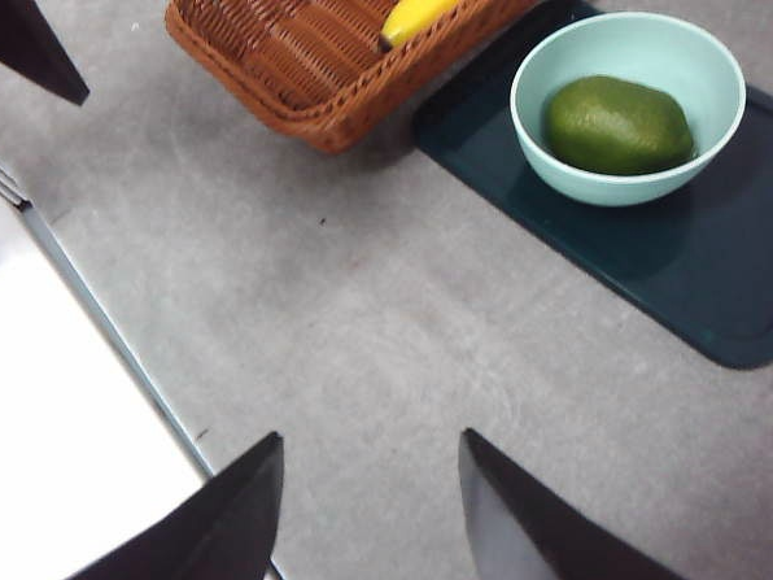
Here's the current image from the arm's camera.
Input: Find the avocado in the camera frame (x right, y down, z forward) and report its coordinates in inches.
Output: (5.4, -4.0, 12.7)
